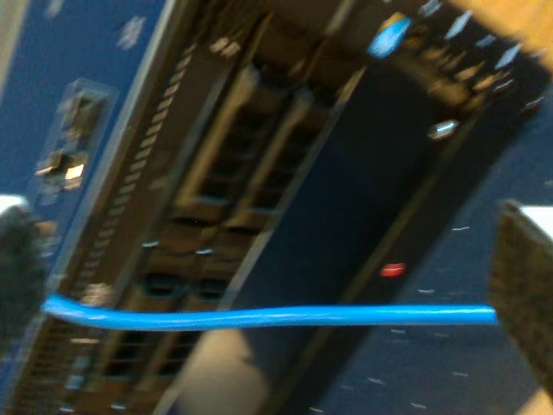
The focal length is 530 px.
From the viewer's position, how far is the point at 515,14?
367 millimetres

